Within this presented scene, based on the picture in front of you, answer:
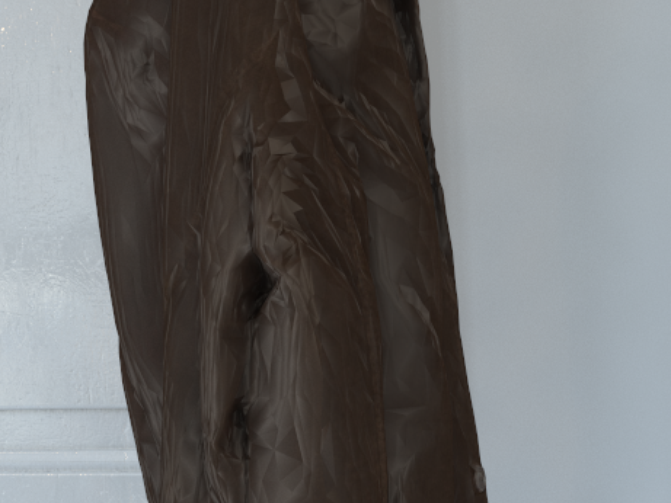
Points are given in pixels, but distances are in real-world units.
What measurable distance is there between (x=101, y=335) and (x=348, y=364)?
51 centimetres

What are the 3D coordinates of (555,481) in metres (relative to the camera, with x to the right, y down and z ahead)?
(0.20, 0.21, 1.15)

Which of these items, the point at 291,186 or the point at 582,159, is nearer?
the point at 291,186

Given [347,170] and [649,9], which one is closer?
[347,170]

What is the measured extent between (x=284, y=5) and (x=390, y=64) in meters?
0.10

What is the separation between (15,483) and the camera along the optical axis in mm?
1155

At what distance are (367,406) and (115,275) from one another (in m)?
0.21

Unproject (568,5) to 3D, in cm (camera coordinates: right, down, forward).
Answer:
(20, -21, 113)

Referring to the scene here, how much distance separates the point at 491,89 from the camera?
1.15m

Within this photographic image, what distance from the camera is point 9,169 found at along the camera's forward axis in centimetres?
114

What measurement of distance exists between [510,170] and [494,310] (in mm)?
125

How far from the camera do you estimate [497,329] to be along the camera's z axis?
45.6 inches

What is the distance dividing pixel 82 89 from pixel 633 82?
48 cm

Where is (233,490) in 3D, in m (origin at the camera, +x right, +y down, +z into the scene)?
(-0.05, 0.13, 0.68)

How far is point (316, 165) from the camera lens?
68 centimetres

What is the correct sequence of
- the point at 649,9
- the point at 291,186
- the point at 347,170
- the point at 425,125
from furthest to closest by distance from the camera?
the point at 649,9, the point at 425,125, the point at 347,170, the point at 291,186

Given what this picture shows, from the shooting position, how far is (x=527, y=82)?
1.14 meters

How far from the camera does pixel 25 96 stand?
1.14 meters

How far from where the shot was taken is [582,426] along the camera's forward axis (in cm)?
115

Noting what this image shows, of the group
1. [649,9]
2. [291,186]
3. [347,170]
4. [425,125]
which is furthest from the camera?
[649,9]

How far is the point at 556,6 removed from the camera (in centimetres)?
114

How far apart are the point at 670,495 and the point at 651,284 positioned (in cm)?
19

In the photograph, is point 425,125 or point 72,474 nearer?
point 425,125
